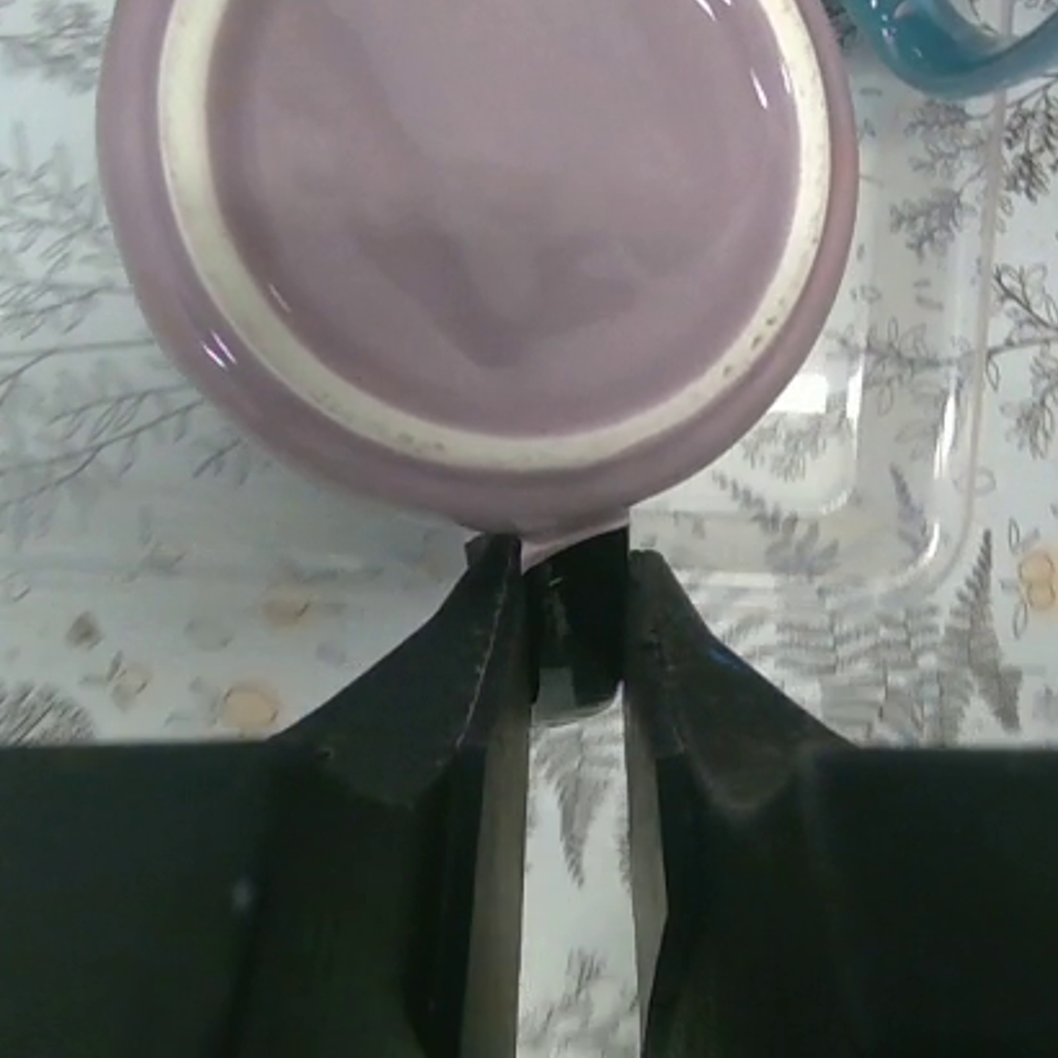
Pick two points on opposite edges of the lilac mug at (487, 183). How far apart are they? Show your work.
Physical size ≈ 8.2 cm
Edges: (104, 183), (855, 183)
Size in pixels = 855 - 104 = 751 px
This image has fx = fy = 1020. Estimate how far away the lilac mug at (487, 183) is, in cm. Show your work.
Depth = focal length · physical size / size in pixels = 1020 · 8.2 / 751 = 11.1 cm
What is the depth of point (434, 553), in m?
0.218
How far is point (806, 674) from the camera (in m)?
0.232
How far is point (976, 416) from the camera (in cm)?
23.4
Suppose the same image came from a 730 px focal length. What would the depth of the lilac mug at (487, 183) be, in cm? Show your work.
Depth = focal length · physical size / size in pixels = 730 · 8.2 / 751 = 8.0 cm
